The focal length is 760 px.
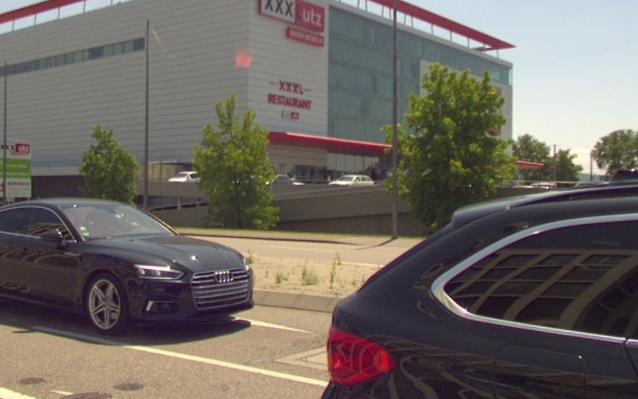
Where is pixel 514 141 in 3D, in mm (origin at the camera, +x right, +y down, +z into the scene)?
(8706, -2567, 35914)

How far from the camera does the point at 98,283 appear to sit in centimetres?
754

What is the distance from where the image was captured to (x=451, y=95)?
3543 cm

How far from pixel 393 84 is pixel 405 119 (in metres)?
4.84

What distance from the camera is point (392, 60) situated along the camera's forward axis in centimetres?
3108

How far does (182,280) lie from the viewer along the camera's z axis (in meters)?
7.48

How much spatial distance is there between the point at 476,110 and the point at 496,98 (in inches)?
42.1

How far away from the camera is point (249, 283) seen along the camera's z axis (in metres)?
8.10

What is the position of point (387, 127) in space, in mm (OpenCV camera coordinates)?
(3147, -3368, 36948)

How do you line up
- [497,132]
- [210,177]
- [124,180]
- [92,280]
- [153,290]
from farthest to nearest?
[124,180] → [210,177] → [497,132] → [92,280] → [153,290]

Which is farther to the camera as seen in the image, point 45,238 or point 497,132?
point 497,132

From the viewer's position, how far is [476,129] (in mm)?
35260

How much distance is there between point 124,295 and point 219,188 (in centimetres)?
3739

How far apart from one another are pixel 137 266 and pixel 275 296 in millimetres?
2845

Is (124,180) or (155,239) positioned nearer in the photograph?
(155,239)

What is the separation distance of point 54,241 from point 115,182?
4298 cm

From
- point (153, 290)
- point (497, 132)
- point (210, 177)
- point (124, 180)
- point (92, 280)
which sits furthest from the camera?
point (124, 180)

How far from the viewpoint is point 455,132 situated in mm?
34441

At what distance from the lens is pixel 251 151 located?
42368 millimetres

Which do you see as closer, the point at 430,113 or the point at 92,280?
the point at 92,280

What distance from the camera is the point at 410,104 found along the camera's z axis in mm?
35226

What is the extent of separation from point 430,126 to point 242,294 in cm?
2745

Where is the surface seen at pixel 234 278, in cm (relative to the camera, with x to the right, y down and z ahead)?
(-90, 80, 790)
